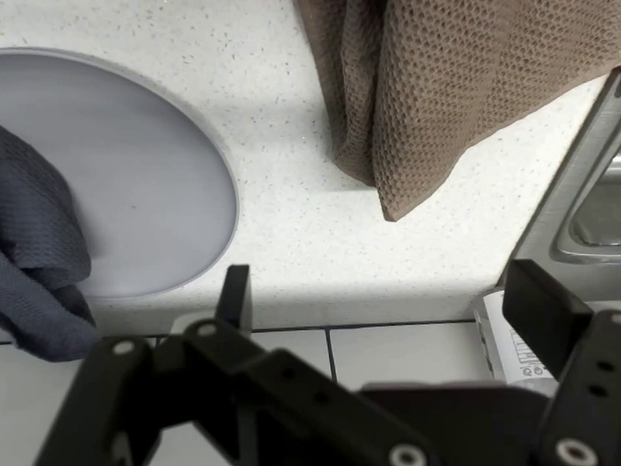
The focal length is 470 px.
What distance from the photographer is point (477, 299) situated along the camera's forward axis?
56.9 cm

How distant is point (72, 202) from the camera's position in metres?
0.381

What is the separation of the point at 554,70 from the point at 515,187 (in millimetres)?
140

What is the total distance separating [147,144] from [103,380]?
0.296 meters

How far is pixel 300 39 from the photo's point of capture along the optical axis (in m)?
0.317

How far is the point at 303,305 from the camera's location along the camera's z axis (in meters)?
0.545

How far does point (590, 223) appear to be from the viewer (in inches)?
21.02

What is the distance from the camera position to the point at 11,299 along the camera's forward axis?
1.202 feet

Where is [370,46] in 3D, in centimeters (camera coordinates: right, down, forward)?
(3.7, -11.4, 29.1)

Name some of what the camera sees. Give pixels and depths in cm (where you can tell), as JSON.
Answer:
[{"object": "dark grey cloth", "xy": [8, 213], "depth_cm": 33.9}, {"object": "grey plate", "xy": [149, 174], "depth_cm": 38.0}, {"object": "clear pump bottle", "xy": [519, 343]}]

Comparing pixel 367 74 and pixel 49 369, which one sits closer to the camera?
pixel 367 74

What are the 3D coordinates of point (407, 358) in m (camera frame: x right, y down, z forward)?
(0.114, 0.149, 0.565)

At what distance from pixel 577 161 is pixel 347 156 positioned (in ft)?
0.725

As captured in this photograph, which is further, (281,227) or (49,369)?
(49,369)

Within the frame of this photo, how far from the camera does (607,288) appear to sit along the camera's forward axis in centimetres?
57.7

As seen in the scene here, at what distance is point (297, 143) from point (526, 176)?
212mm

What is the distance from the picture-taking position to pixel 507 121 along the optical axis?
343 mm

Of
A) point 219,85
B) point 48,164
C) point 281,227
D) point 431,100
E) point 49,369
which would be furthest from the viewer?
point 49,369
